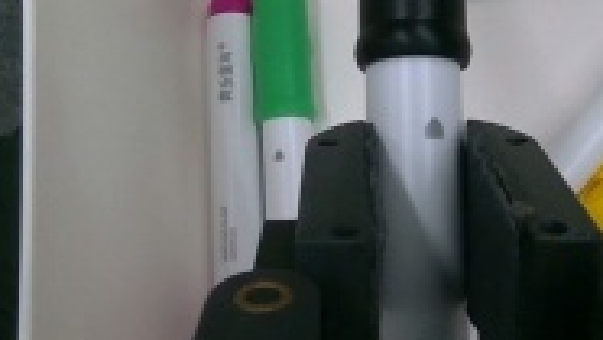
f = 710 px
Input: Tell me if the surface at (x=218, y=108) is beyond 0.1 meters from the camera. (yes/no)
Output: Yes.
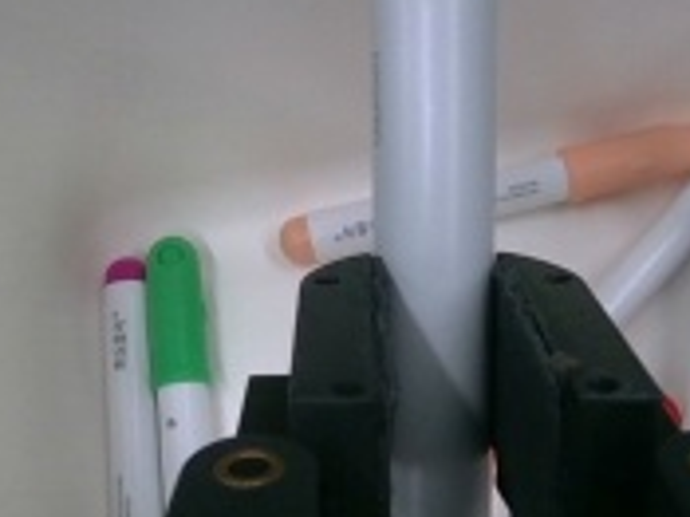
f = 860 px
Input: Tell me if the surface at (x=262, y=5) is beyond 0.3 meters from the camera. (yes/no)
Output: No.
